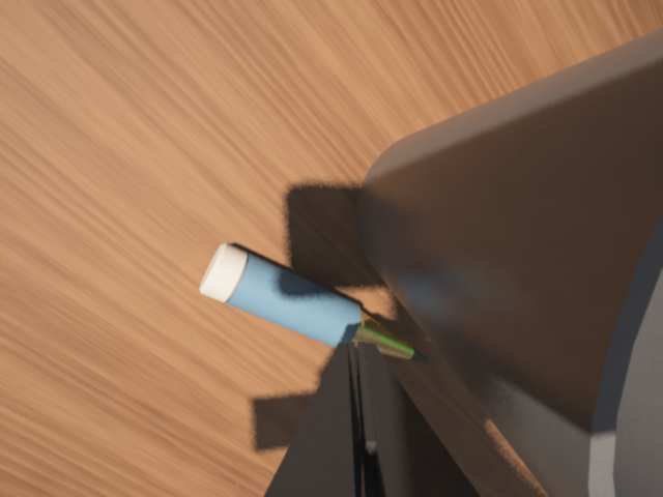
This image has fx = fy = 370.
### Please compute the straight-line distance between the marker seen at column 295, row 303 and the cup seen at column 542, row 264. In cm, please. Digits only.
8.7

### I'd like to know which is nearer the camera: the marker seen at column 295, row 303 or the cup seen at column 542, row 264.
cup

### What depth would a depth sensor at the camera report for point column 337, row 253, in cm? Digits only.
13.8

